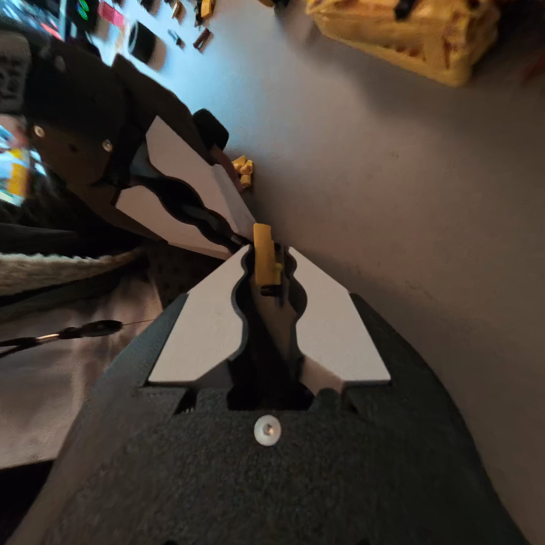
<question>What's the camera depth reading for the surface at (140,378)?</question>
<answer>Approximately 6.4 centimetres.</answer>
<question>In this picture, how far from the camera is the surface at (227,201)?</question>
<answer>Approximately 14.6 centimetres.</answer>
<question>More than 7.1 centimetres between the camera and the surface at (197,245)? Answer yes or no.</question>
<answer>Yes.</answer>
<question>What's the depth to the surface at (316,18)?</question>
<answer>Approximately 13.8 centimetres.</answer>
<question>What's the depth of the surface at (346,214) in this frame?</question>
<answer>Approximately 13.5 centimetres.</answer>
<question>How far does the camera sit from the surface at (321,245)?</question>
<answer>Approximately 14.4 centimetres.</answer>
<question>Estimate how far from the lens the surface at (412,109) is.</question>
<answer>Approximately 11.4 centimetres.</answer>
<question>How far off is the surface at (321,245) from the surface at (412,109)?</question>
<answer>Approximately 8.1 centimetres.</answer>
